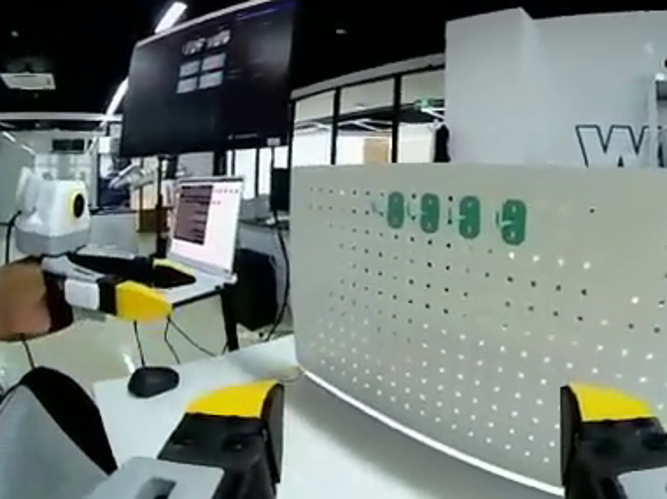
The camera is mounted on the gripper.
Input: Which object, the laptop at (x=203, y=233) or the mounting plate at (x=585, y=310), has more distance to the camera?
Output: laptop
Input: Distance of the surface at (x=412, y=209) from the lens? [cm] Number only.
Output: 42.6
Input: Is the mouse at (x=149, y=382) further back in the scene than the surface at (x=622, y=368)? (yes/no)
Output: yes
